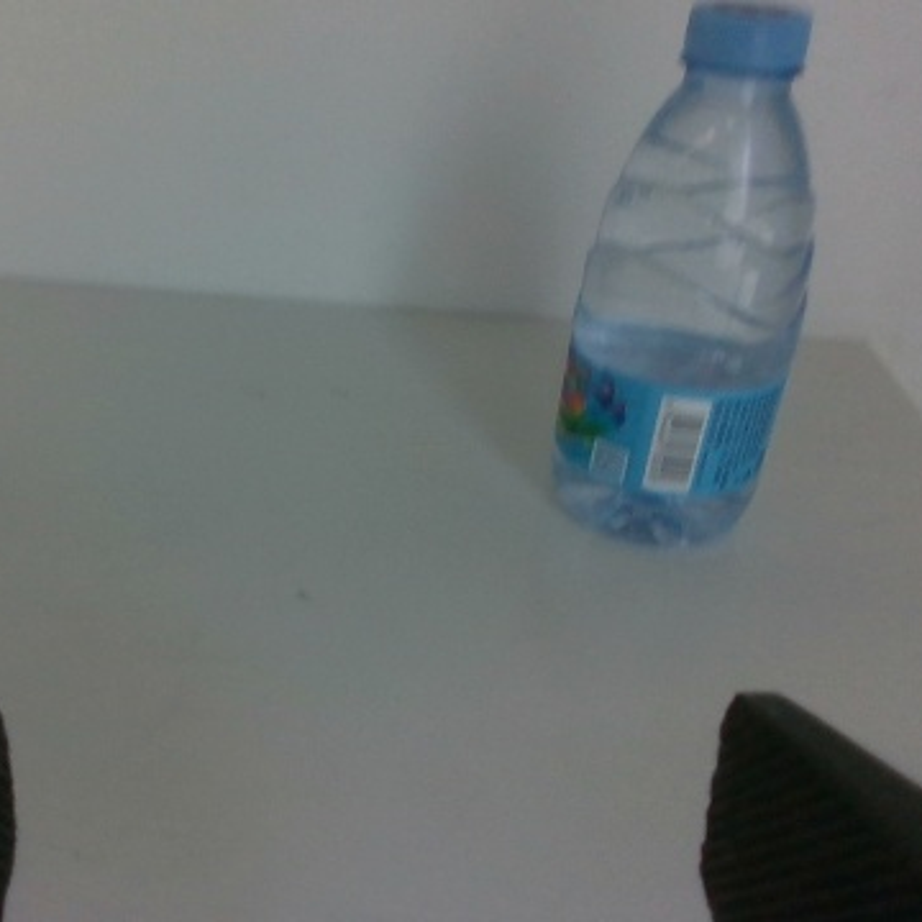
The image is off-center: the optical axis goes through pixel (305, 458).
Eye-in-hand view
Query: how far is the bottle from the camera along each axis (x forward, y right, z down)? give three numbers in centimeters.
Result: [33.2, 11.0, -4.3]
